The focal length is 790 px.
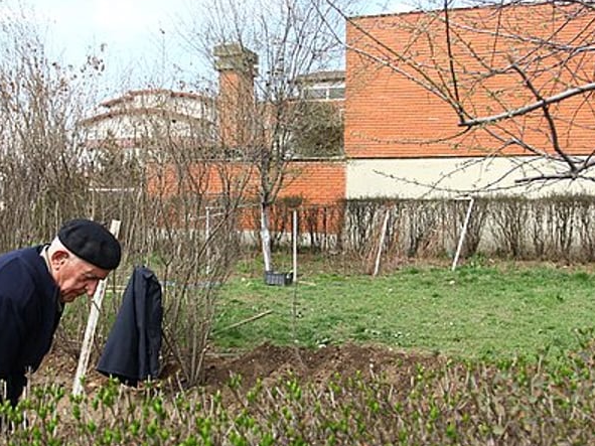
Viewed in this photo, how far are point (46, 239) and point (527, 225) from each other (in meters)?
13.1

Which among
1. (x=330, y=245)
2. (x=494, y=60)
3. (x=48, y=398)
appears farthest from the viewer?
(x=330, y=245)

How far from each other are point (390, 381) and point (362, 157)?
19665mm

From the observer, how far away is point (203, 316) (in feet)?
22.3

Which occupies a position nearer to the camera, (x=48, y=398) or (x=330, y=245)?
(x=48, y=398)

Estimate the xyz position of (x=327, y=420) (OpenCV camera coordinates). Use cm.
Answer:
(10, 64, 253)

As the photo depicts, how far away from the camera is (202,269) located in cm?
693

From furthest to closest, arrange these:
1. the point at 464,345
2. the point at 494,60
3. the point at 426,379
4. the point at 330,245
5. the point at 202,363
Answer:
the point at 330,245
the point at 464,345
the point at 202,363
the point at 494,60
the point at 426,379

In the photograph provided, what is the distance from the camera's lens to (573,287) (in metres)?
14.1

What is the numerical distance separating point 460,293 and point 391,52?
1037 cm

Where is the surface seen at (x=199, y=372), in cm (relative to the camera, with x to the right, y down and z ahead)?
(-86, 131, 687)

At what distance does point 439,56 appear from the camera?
872 cm

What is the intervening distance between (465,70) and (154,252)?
3.82m

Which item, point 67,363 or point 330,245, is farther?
point 330,245

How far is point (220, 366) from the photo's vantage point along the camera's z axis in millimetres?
7245

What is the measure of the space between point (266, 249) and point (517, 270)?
17.7ft

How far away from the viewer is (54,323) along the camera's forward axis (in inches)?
128

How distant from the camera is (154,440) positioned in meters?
2.23

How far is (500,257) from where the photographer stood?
60.5 feet

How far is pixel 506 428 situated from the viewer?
2.43m

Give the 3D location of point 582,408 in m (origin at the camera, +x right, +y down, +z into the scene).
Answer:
(0.94, 0.61, 2.60)

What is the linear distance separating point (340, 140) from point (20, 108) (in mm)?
16080

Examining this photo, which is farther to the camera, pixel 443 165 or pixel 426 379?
pixel 443 165
